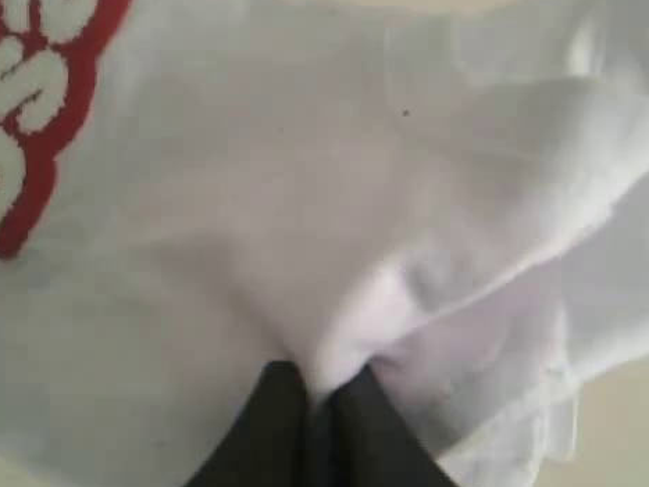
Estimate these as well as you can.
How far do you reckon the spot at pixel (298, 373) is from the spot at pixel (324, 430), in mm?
about 12 millimetres
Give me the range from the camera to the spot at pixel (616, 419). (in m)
about 0.278 metres
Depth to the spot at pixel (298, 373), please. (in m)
about 0.110 metres
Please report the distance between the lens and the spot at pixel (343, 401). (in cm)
about 10.1 centimetres
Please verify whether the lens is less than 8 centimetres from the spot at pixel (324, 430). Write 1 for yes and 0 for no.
0
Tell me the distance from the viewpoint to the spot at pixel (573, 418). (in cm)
about 27.7 centimetres
